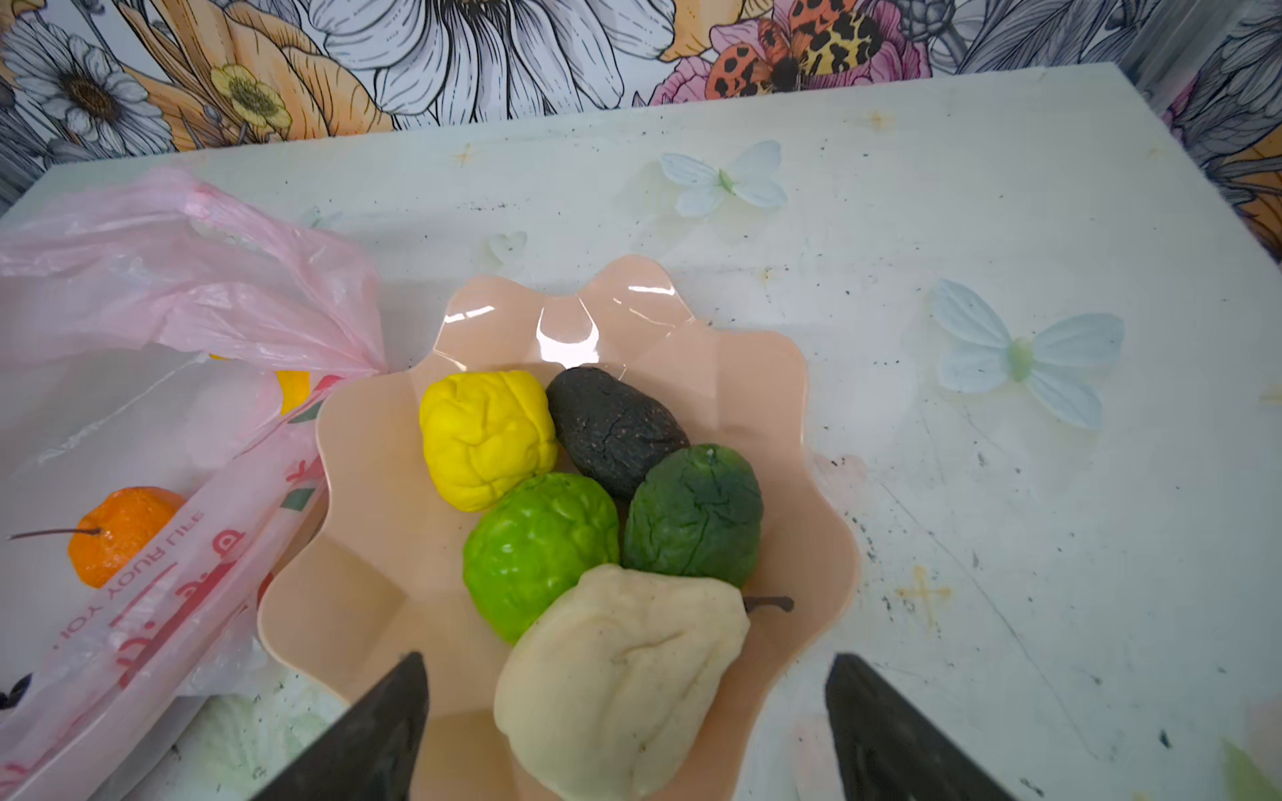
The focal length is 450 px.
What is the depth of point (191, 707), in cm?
22.0
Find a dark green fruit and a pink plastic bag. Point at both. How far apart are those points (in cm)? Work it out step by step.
Dark green fruit: pixel (616, 429), depth ~ 21.8 cm
Pink plastic bag: pixel (260, 290), depth ~ 24.5 cm
Gap across the image ~ 20.7 cm
Depth gap = 24.5 - 21.8 = 2.7 cm
Distance = sqrt(gap across the image**2 + depth gap**2) = sqrt(20.7**2 + 2.7**2) = 20.9 cm
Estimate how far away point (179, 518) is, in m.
0.20
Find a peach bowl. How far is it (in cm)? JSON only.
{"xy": [367, 599], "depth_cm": 20.9}
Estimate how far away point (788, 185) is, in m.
0.36
